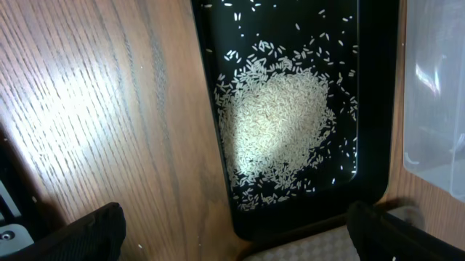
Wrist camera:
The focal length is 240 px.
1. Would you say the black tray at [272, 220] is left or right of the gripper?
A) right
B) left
A) right
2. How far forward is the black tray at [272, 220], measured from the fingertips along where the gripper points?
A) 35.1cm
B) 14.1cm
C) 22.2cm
B) 14.1cm
